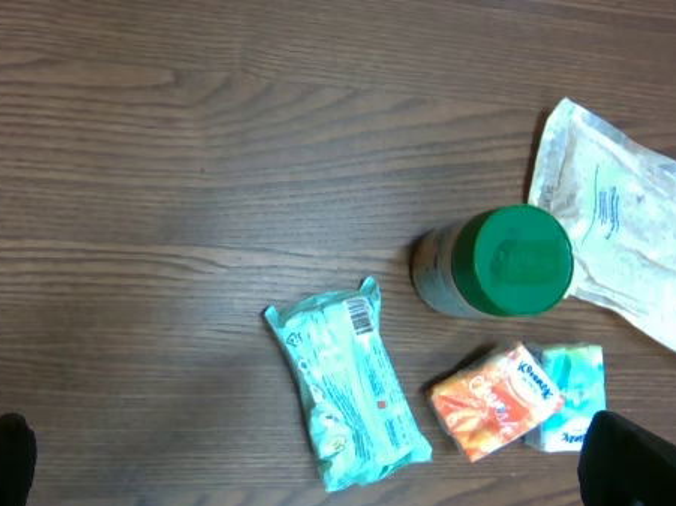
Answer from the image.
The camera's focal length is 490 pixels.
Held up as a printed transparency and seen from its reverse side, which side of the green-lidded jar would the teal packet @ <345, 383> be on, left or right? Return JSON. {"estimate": "right"}
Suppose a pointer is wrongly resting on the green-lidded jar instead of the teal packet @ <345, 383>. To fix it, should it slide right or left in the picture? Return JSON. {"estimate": "left"}
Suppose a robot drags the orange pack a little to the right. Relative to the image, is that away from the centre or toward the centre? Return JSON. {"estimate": "away from the centre"}
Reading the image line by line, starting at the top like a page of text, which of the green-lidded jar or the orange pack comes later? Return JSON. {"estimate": "the orange pack"}
